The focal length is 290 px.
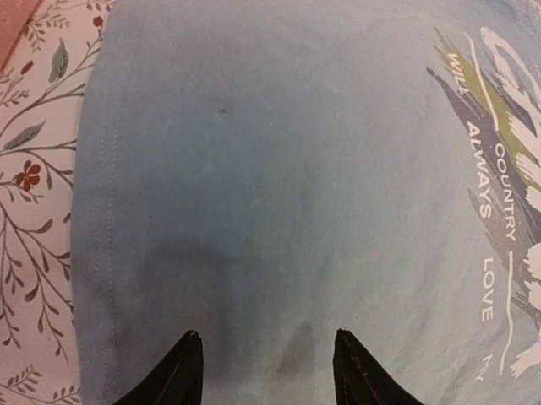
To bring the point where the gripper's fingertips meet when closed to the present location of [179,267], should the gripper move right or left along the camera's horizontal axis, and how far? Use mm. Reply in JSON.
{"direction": "left", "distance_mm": 38}

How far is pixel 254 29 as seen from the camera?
142 millimetres

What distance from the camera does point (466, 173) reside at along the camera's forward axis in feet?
0.506

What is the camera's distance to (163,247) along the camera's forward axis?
116 millimetres

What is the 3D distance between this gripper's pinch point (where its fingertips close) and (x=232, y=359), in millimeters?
32

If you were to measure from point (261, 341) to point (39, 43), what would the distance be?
206mm

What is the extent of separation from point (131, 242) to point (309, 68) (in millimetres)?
124

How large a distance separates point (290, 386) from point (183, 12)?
0.670 ft

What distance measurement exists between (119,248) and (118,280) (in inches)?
0.55

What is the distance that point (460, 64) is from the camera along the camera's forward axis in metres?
0.173

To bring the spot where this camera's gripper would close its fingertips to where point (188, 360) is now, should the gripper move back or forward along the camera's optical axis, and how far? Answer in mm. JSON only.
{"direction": "back", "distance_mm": 19}

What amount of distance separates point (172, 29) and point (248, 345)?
0.164 m

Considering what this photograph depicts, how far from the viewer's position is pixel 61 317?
10.1 centimetres

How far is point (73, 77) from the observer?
0.391 feet

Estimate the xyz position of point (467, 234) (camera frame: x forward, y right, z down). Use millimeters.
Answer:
(148, 123, 22)

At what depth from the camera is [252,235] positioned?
0.124 m

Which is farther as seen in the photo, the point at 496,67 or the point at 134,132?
the point at 496,67

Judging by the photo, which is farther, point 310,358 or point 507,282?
point 507,282

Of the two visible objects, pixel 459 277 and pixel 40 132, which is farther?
pixel 459 277

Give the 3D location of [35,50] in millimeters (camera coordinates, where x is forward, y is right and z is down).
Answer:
(117, -139, -88)

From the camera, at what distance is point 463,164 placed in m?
0.155

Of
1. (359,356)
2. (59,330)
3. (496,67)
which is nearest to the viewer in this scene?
(359,356)

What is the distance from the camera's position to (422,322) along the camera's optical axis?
13.2 cm

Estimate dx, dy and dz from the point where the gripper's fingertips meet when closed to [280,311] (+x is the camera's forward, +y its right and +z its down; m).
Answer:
(0.027, 0.005, -0.002)

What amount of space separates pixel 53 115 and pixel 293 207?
13.0cm

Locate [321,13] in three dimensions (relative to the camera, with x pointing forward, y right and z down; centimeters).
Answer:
(15.3, 3.4, -11.6)

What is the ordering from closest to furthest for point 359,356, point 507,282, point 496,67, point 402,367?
point 359,356, point 402,367, point 507,282, point 496,67
